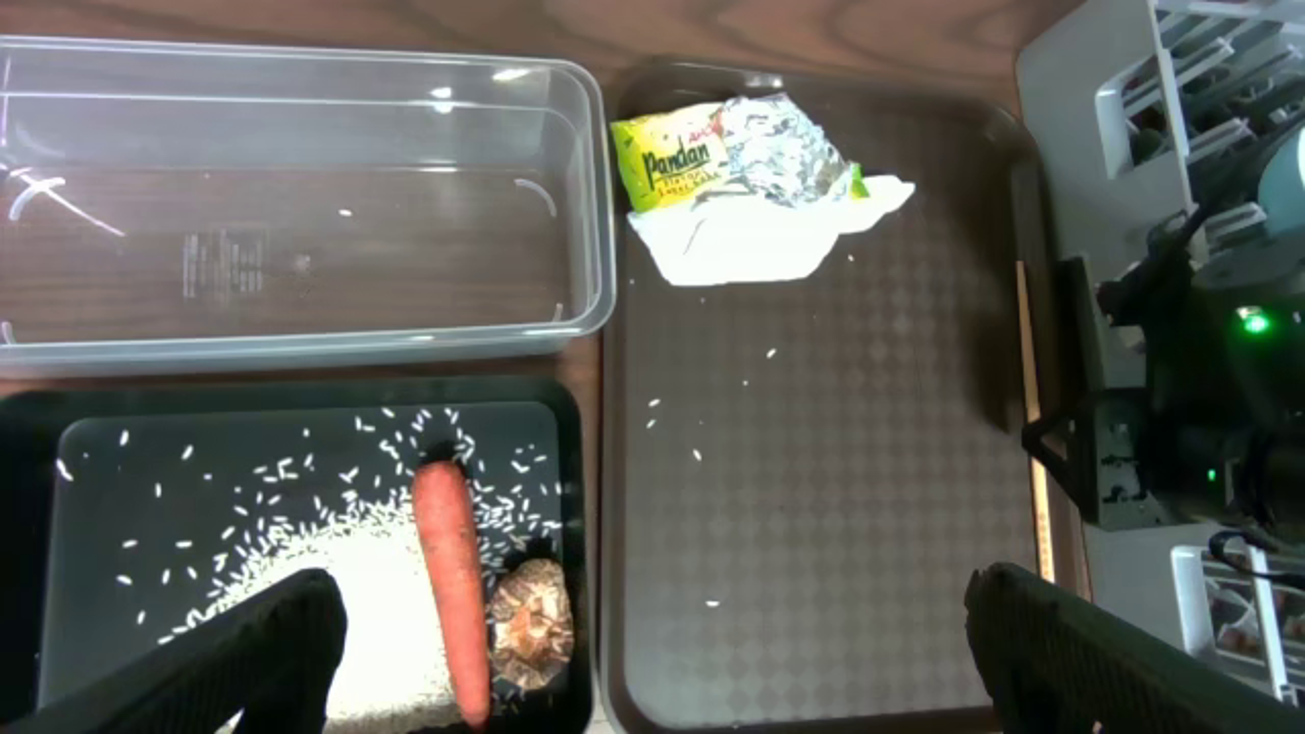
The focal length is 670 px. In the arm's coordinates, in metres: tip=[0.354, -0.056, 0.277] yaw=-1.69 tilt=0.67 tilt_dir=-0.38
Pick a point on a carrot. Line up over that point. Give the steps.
Carrot: pixel (451, 582)
Going straight down, the gripper lands at: (548, 521)
Gap right in the image ≈ -0.048 m
Gap up in the image ≈ -0.029 m
Image right, in the arm's axes = (cos(yaw), sin(yaw)) = (cos(-1.69), sin(-1.69)) = (-0.119, -0.993)
Image up, in the arm's axes = (-sin(yaw), cos(yaw)) = (0.993, -0.119)
Move = gap right · image right + gap up · image up = -0.048 · (-0.119, -0.993) + (-0.029) · (0.993, -0.119) = (-0.023, 0.051) m
Target = tip + move = (0.354, -0.056) + (-0.023, 0.051) = (0.331, -0.005) m
Distance to move = √((-0.023)² + 0.051²) = 0.056 m
Lined up before the move (within 0.02 m)? 0.056 ≥ 0.02, so no
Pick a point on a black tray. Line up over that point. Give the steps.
Black tray: pixel (41, 441)
Going straight down, the gripper lands at: (548, 521)
Gap right in the image ≈ -0.247 m
Gap up in the image ≈ 0.037 m
Image right, in the arm's axes = (cos(yaw), sin(yaw)) = (cos(-1.69), sin(-1.69)) = (-0.119, -0.993)
Image up, in the arm's axes = (-sin(yaw), cos(yaw)) = (0.993, -0.119)
Move = gap right · image right + gap up · image up = -0.247 · (-0.119, -0.993) + 0.037 · (0.993, -0.119) = (0.066, 0.241) m
Target = tip + move = (0.354, -0.056) + (0.066, 0.241) = (0.420, 0.185) m
Distance to move = √(0.066² + 0.241²) = 0.250 m
Lined up before the move (within 0.02 m)? 0.250 ≥ 0.02, so no
